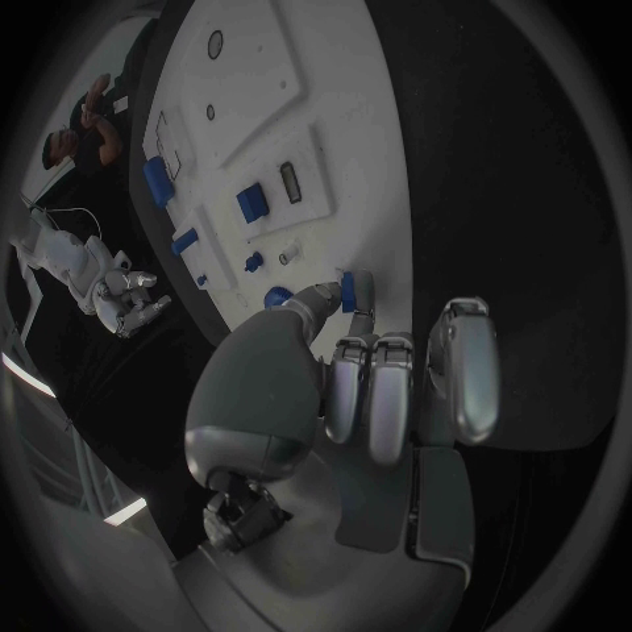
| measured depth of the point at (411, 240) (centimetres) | 10.6 |
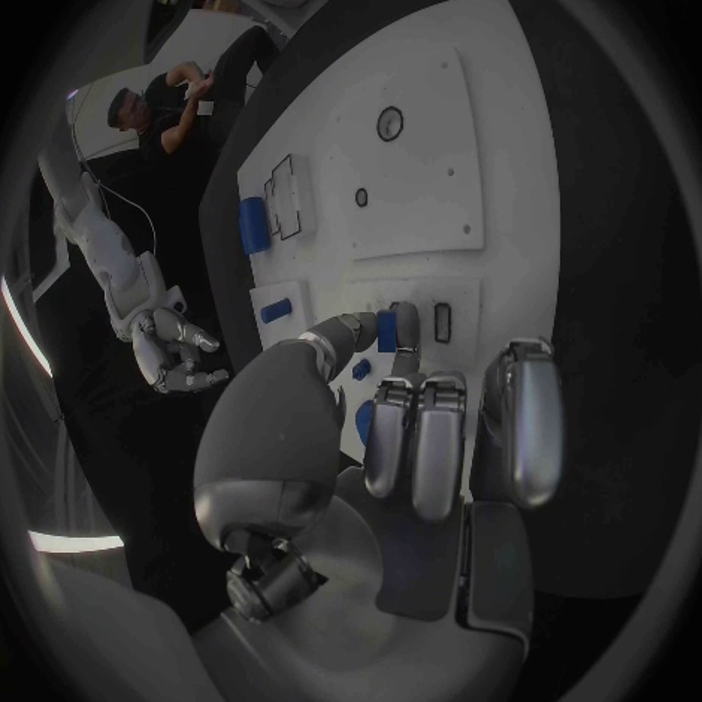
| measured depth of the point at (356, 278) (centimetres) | 18.4 |
